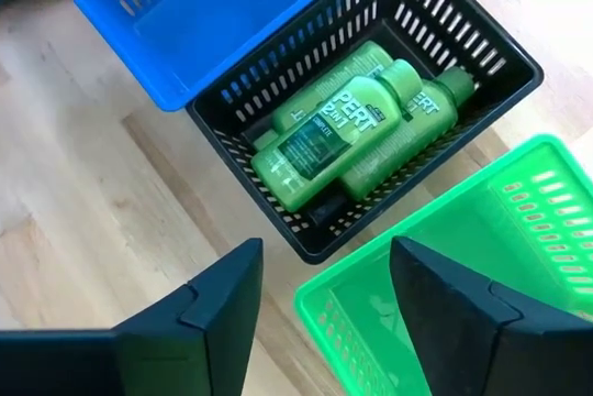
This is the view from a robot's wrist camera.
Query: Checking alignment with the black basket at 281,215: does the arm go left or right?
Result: left
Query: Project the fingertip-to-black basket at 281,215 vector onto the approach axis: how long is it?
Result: approx. 0.077 m
